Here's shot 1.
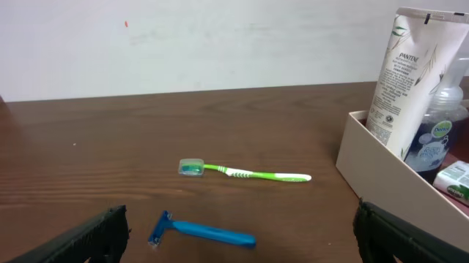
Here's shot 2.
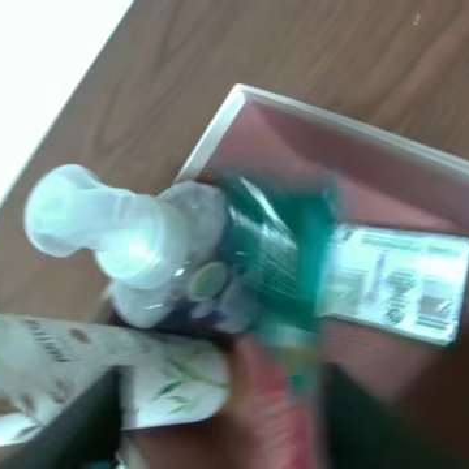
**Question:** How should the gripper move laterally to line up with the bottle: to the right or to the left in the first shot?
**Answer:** right

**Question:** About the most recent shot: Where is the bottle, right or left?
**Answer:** left

